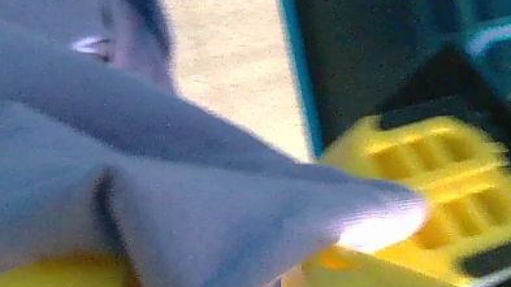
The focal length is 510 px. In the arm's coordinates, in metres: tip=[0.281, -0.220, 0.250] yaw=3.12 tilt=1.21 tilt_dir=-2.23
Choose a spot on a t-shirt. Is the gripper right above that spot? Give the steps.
T-shirt: pixel (182, 204)
Where the gripper would land: left of the picture
Error right in the picture ≈ -0.018 m, after correcting for the viewing angle (in raw pixels, the point is right of the landing spot)
Error up in the picture ≈ 0.008 m
Picture right, in the arm's axes = (cos(yaw), sin(yaw)) = (cos(3.12), sin(3.12)) = (-1.000, 0.022)
Picture up, in the arm's axes = (-sin(yaw), cos(yaw)) = (-0.022, -1.000)
Move = error right · picture right + error up · picture up = -0.018 · (-1.000, 0.022) + 0.008 · (-0.022, -1.000) = (0.018, -0.008) m
Goal = tip + move = (0.281, -0.220) + (0.018, -0.008) = (0.299, -0.228) m
Length of the move = √(0.018² + (-0.008)²) = 0.01970 m
Lined up (within 0.02 m)? 0.01970 < 0.02, so yes
